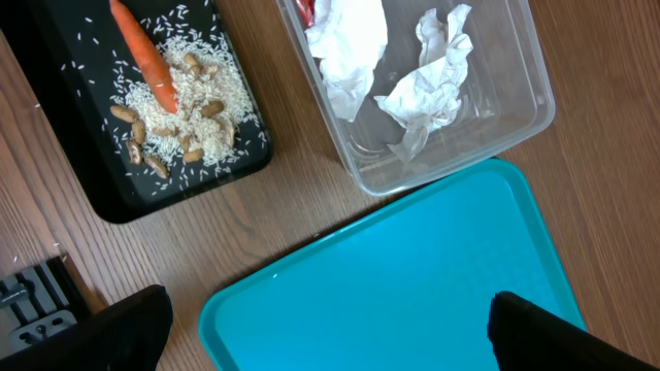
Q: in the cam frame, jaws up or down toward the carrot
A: Looks like up.
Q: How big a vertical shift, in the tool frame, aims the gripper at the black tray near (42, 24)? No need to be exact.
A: Offset is 72 mm up.
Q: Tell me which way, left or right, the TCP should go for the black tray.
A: The black tray? left.
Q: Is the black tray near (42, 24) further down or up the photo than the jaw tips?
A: In the photo, the black tray near (42, 24) appears further up.
